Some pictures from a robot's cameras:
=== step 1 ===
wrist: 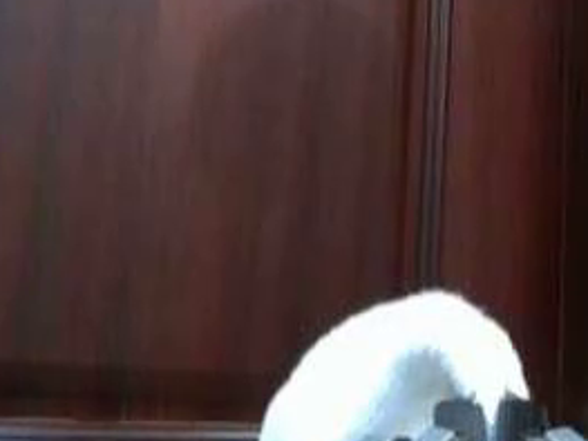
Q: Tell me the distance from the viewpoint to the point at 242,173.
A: ~56.4 centimeters
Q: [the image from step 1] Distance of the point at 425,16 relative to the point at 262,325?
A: ~23.1 centimeters
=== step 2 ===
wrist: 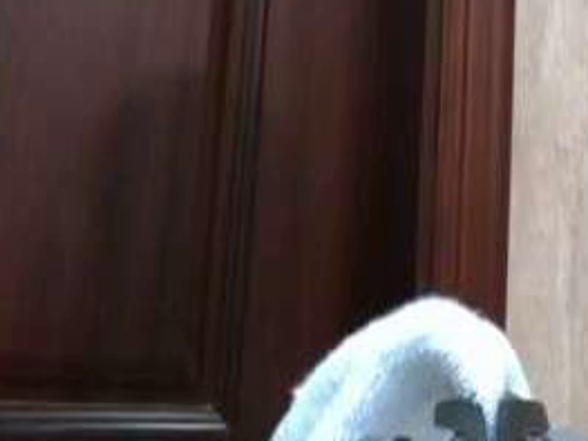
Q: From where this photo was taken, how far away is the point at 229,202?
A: ~65.3 centimeters
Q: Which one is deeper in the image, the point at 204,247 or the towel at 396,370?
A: The point at 204,247
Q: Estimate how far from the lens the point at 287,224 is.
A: ~66.5 centimeters
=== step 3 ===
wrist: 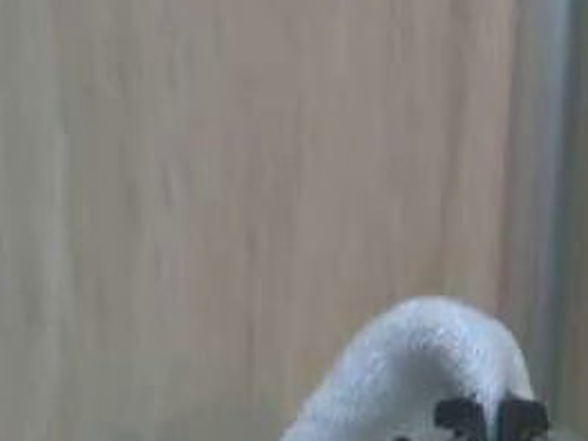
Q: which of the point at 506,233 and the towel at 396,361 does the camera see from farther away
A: The point at 506,233
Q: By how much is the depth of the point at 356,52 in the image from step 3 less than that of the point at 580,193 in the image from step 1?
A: 21.3 centimeters
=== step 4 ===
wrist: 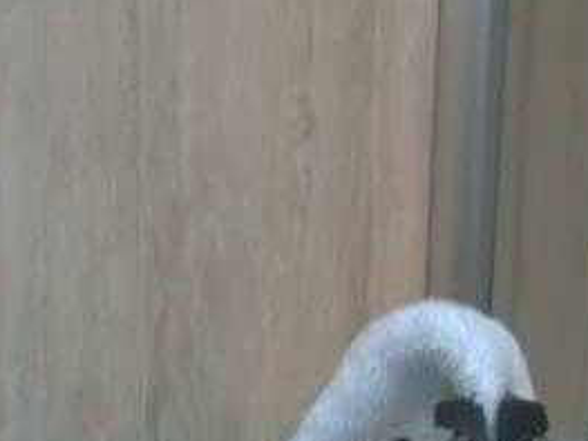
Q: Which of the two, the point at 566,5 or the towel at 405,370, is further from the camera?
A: The point at 566,5
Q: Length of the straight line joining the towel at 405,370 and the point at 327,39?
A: ~24.2 centimeters
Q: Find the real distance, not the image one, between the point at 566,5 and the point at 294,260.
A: ~23.6 centimeters
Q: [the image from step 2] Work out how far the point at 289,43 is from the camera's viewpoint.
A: ~67.6 centimeters
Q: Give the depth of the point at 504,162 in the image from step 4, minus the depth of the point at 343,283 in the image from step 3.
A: 12.7 centimeters
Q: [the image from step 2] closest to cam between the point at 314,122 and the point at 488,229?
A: The point at 488,229
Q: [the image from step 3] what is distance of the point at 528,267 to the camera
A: ~52.3 centimeters
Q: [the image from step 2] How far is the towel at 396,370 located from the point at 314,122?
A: ~49.1 centimeters
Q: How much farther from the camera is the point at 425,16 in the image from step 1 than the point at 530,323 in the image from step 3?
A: 8.3 centimeters
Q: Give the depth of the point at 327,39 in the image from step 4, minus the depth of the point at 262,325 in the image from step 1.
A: -14.2 centimeters
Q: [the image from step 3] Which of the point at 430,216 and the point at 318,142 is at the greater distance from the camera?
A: The point at 430,216
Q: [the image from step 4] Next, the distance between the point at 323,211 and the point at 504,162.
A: ~15.5 centimeters
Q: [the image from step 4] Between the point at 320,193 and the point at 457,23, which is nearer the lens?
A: The point at 320,193
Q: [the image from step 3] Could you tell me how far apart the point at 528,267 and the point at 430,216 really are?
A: ~13.4 centimeters
